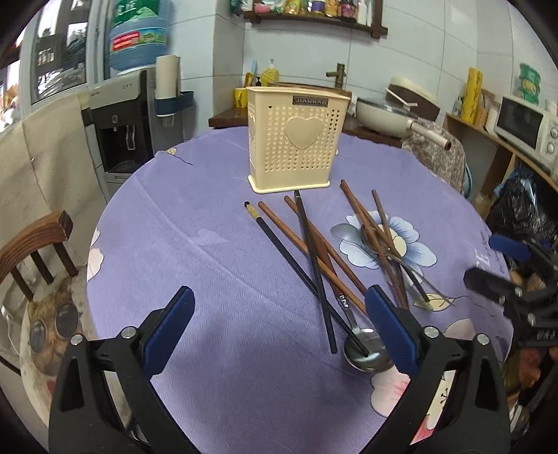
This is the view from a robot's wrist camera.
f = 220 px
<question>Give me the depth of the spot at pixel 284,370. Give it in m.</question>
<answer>Around 0.138 meters.</answer>
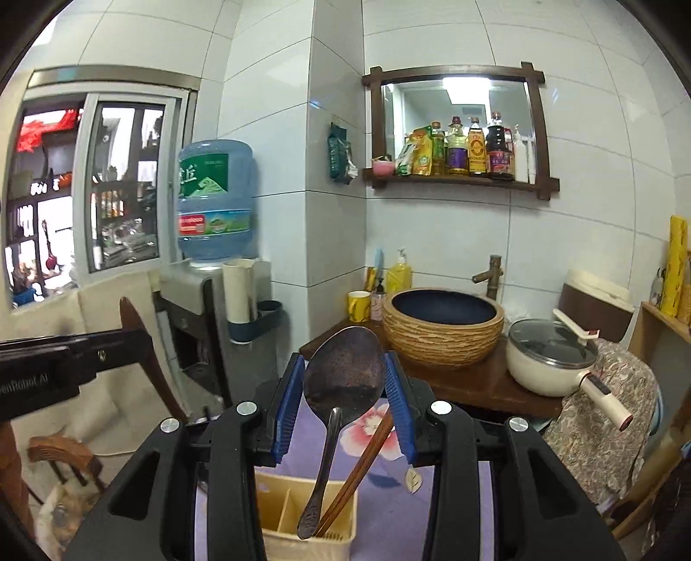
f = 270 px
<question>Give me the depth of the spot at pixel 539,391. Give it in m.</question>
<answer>Around 0.489 meters.</answer>
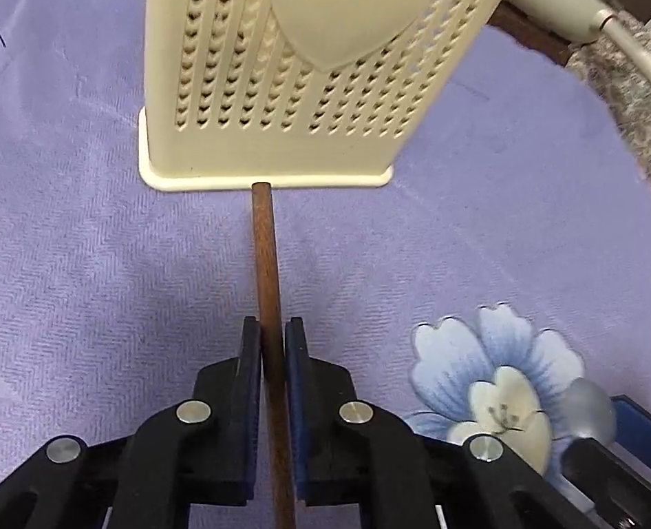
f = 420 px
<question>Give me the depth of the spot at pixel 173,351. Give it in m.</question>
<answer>Around 0.146 meters.</answer>
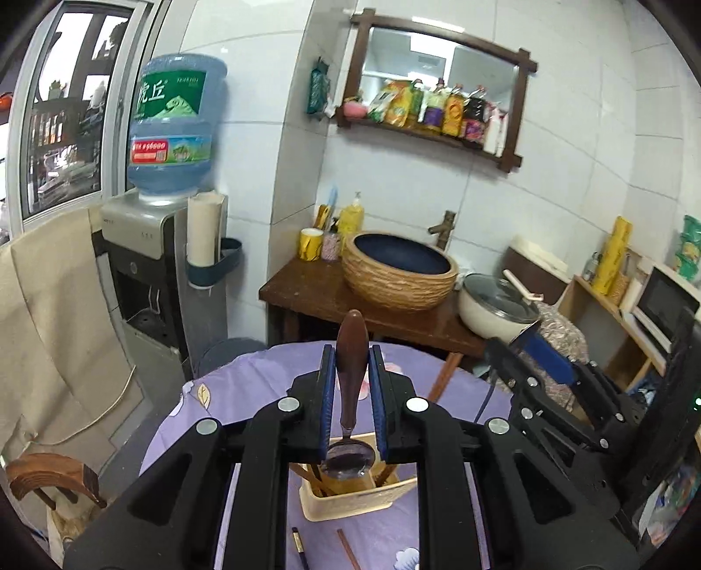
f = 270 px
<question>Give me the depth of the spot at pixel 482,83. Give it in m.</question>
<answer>Around 0.757 meters.</answer>
